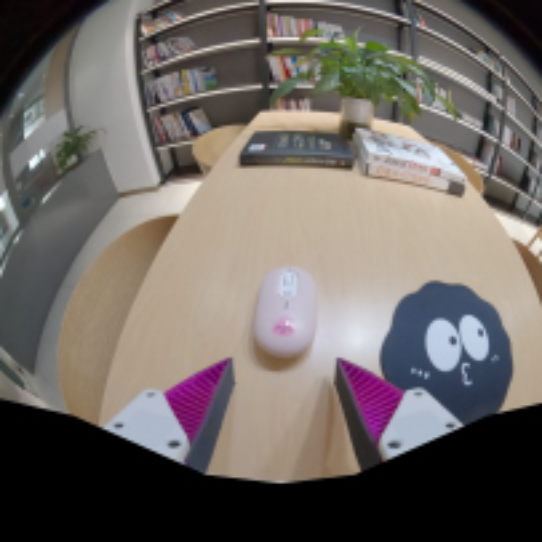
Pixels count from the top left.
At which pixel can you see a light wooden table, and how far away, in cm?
(x=222, y=254), 31.0 cm
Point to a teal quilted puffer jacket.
not in frame
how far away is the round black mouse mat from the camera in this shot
19.1 cm
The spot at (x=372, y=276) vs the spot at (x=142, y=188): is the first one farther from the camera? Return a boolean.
false
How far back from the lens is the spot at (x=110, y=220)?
185.1 cm
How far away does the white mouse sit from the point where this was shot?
21.0 cm
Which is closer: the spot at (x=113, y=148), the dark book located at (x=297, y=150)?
the dark book located at (x=297, y=150)
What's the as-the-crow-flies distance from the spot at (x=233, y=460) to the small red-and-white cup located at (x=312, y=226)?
can't see any small red-and-white cup
